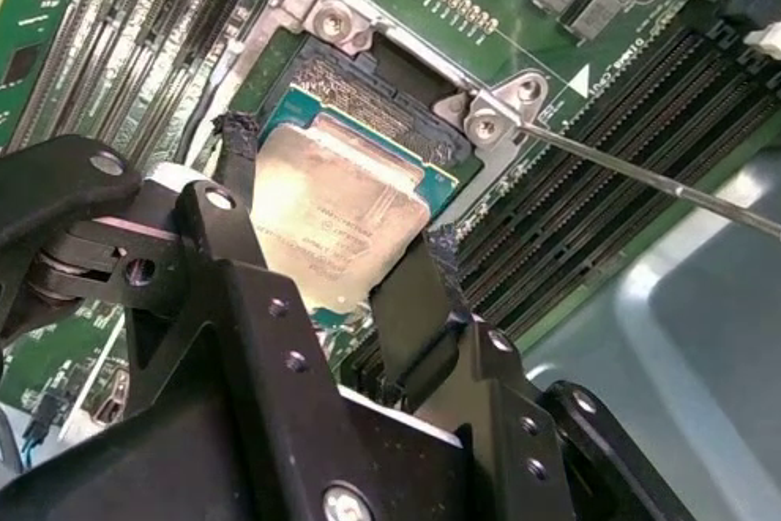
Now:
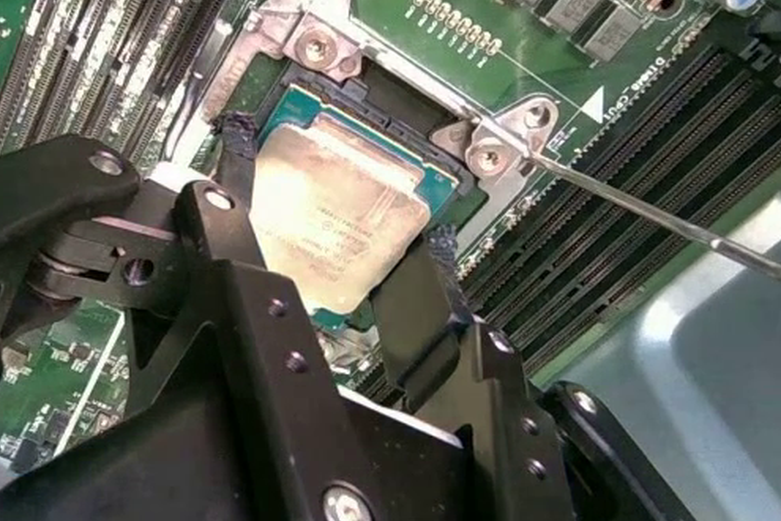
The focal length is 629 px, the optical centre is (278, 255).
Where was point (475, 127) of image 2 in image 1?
[473, 98]
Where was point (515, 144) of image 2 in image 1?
[508, 115]
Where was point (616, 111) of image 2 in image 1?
[600, 87]
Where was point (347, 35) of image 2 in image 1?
[361, 12]
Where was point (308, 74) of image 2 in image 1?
[323, 48]
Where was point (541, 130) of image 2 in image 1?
[533, 103]
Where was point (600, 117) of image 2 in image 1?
[585, 92]
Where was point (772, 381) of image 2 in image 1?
[734, 330]
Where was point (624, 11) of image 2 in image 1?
out of view
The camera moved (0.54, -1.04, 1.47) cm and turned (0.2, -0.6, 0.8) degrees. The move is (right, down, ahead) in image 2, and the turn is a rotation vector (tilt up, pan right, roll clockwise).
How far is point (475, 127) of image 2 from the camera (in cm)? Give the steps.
Match in image 1: (473, 98)
Lens distortion: small
Without the rotation = (473, 98) rotated by (-0.2, 0.6, -0.8) degrees = (478, 97)
Disparity in y = 97 − 127 = -30 px
Pixels from centre = 97 − 255 = -158 px
Depth = (focal length × move down − pixels from centre × move ahead) / disparity = (629 × (-1.04) − (-158) × 1.47) / (-30) = (-654.16 − (-232.26)) / (-30) = -421.9 / (-30) = 14.1 cm
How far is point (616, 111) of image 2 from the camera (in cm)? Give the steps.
Match in image 1: (600, 87)
Lens distortion: small
Without the rotation = (600, 87) rotated by (-0.2, 0.6, -0.8) degrees = (606, 84)
Disparity in y = 84 − 111 = -27 px
Pixels from centre = 84 − 255 = -171 px
Depth = (focal length × move down − pixels from centre × move ahead) / disparity = (629 × (-1.04) − (-171) × 1.47) / (-27) = (-654.16 − (-251.37)) / (-27) = -402.79 / (-27) = 14.9 cm
